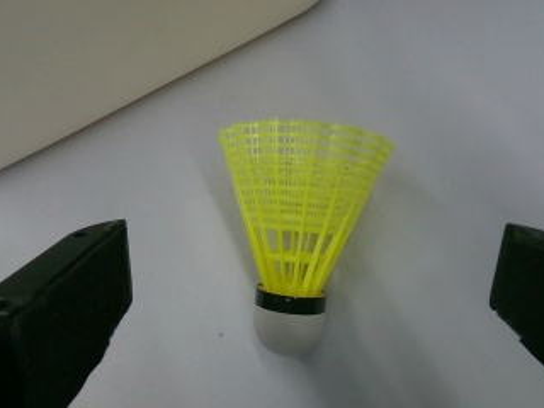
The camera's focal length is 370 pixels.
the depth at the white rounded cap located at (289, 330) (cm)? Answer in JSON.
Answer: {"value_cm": 13.0}
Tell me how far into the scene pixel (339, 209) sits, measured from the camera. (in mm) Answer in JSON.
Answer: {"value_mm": 126}
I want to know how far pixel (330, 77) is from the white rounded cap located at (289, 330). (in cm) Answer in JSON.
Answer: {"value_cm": 12.5}
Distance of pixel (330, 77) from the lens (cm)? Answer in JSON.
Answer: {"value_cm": 18.7}
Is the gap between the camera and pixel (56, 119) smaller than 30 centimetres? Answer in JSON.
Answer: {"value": true}
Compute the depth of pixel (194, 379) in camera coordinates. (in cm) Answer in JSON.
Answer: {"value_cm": 14.6}
